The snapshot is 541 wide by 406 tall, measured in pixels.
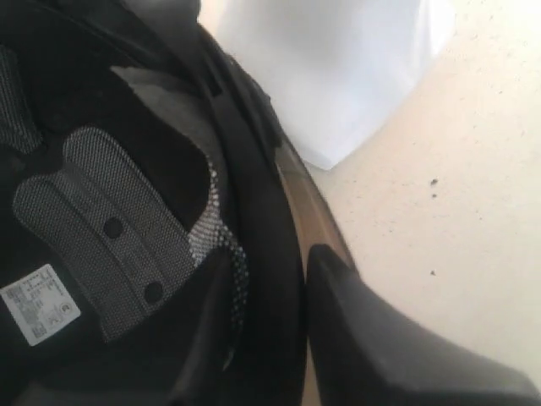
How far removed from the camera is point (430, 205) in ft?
0.984

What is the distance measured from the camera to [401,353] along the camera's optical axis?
0.065 meters

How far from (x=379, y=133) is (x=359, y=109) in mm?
29

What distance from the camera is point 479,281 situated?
27.8 centimetres

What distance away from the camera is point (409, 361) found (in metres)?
0.062

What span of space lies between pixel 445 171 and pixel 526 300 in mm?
99

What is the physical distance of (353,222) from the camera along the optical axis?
299mm

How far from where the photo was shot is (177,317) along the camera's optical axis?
7.6 centimetres

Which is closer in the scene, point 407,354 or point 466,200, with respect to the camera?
point 407,354

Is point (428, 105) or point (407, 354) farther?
point (428, 105)

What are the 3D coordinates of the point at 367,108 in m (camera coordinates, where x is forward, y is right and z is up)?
(0.306, 0.072, 0.056)

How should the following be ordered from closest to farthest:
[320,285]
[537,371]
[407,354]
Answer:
[407,354] → [320,285] → [537,371]

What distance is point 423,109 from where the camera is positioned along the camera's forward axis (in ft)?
1.072

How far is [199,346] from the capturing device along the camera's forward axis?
0.068 meters

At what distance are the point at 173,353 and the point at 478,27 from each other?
0.373 m

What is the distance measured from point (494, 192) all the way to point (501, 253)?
0.044 metres

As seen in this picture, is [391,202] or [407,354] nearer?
[407,354]

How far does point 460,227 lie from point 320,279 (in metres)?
0.227

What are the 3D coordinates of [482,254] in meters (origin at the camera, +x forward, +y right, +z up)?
(0.284, 0.144, -0.047)

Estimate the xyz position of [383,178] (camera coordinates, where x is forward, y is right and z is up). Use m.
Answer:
(0.310, 0.084, 0.005)

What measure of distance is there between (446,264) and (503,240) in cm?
4.3

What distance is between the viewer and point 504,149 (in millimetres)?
312

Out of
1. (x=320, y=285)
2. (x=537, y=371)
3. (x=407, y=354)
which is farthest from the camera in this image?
(x=537, y=371)
